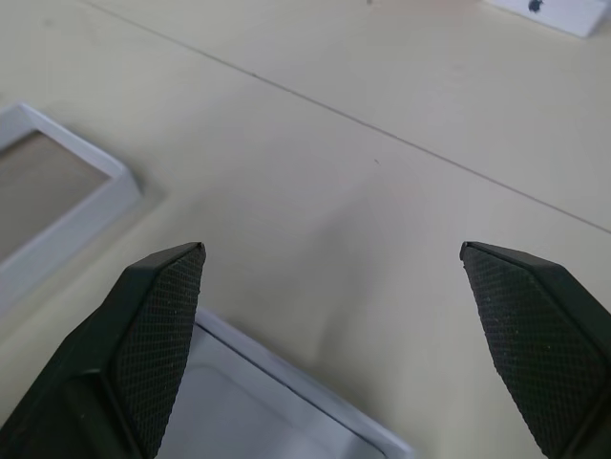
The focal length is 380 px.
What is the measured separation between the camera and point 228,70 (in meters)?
0.28

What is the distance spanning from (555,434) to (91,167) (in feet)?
0.78

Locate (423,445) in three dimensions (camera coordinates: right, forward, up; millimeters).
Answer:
(44, 133, -77)

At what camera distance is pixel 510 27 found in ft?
1.07

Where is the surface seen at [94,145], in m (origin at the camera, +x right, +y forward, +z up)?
(-0.125, 0.227, 0.051)

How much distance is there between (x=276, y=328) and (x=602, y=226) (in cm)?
18.1

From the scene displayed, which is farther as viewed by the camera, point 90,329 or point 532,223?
point 532,223

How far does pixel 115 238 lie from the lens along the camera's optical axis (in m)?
0.19

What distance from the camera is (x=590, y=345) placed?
0.192 ft

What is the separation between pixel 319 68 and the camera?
0.28 meters

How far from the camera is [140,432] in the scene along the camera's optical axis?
2.47 inches

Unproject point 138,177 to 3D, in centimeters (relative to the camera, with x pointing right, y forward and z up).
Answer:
(-9.2, 21.5, 3.0)

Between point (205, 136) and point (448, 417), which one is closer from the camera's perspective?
point (448, 417)

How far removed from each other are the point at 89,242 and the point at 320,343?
12.7 centimetres

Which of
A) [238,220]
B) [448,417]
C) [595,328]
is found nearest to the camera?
[595,328]

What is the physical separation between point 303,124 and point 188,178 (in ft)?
0.27

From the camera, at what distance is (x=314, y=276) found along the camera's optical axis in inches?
7.04

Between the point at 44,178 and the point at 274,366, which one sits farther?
the point at 44,178

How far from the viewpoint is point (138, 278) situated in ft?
0.24

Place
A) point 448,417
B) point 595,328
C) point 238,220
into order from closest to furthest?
point 595,328 → point 448,417 → point 238,220

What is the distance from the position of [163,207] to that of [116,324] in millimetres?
150

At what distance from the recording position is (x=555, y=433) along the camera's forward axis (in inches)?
2.58

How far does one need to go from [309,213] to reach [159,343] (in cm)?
13.7
